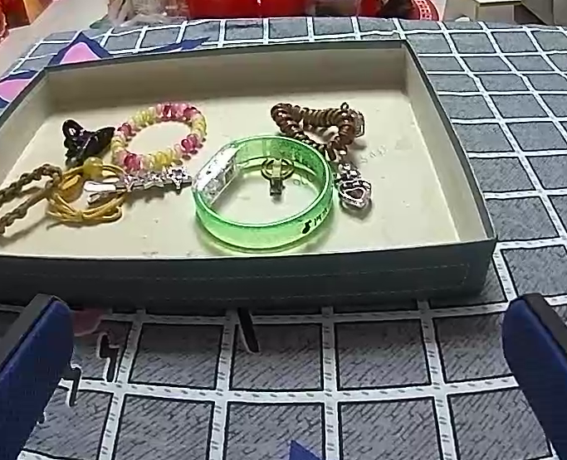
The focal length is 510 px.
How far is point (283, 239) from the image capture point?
251 mm

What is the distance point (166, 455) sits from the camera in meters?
0.179

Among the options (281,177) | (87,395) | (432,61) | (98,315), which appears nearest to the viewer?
(87,395)

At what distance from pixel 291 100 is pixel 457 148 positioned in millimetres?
143

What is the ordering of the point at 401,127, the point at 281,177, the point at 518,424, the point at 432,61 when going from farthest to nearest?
1. the point at 432,61
2. the point at 401,127
3. the point at 281,177
4. the point at 518,424

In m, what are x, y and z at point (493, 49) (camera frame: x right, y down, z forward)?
(0.192, -0.159, 0.414)

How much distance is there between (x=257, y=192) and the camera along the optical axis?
28.1 centimetres

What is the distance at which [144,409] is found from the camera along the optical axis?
193 mm

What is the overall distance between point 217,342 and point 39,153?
210 millimetres

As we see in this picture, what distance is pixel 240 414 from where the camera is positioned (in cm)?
19.1

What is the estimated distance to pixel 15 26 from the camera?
220.5cm

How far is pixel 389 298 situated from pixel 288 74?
0.205 metres

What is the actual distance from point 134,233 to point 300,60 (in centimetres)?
18.1

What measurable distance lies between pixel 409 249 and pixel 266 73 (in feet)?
0.692

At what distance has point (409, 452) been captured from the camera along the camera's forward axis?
0.174m

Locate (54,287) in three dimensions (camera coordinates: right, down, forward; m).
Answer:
(-0.106, 0.029, 0.221)

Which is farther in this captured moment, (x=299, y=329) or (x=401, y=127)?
(x=401, y=127)

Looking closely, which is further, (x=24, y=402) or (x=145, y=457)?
(x=145, y=457)

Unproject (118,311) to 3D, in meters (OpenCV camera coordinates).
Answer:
(-0.078, 0.040, 0.232)

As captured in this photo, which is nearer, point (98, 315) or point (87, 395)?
point (87, 395)

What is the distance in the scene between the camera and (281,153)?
293 millimetres

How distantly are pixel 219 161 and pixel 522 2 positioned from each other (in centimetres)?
172.8

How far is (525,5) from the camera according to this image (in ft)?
5.045
